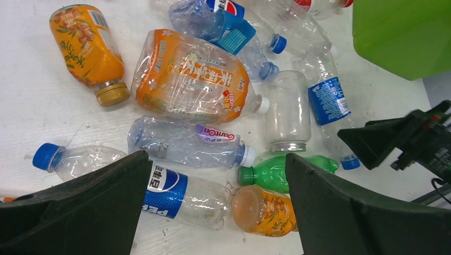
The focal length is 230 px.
**Question:** How far is the purple label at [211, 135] from the fingertips along the camera's axes (x right, y down, z forward)? Express x, y, z in inches as the signed offset from the fingertips to it.
**Answer:** (-0.5, -0.4, 7.6)

